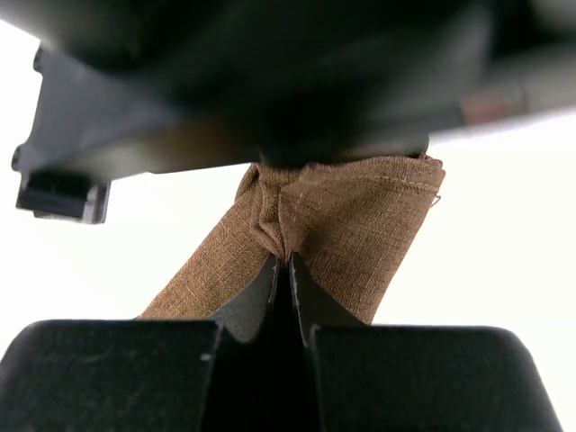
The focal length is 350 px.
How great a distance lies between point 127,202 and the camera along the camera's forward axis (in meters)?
0.187

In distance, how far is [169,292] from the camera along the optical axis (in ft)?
0.469

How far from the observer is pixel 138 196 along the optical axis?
18.7cm

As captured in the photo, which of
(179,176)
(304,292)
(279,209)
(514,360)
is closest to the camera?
(514,360)

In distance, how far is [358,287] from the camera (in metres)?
0.149

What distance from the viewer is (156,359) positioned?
0.102 feet

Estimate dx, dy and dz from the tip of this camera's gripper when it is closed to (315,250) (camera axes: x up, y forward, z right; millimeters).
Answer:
(3, 0, 14)

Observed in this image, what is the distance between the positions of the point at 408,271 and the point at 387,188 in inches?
1.72

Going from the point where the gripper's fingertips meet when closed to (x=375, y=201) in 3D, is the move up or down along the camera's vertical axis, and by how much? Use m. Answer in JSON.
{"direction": "up", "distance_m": 0.024}

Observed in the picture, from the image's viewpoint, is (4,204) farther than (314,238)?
Yes

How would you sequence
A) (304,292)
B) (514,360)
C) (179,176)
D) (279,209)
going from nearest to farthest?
(514,360)
(304,292)
(279,209)
(179,176)

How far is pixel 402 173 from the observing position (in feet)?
0.486

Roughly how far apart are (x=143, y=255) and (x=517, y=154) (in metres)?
0.191

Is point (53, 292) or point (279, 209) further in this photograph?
point (53, 292)

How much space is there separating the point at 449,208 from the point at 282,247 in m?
0.083

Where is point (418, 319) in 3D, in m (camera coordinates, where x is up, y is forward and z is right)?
(-0.048, 0.163, 0.060)

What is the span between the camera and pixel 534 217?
0.161 m

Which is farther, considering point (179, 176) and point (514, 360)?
point (179, 176)

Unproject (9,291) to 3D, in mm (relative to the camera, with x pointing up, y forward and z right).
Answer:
(-41, 190, -153)

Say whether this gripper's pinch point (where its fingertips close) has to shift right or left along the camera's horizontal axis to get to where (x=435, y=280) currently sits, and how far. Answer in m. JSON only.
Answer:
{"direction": "right", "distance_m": 0.071}

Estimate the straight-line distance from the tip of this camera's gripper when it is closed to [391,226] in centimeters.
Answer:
4.8

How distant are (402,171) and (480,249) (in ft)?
0.182

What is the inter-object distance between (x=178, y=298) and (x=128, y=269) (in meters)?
0.057

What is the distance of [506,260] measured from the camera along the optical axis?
0.528 ft

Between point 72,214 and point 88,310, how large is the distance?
0.135 metres

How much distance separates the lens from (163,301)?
0.142 metres

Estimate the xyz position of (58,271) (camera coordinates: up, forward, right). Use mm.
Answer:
(-30, 188, -125)
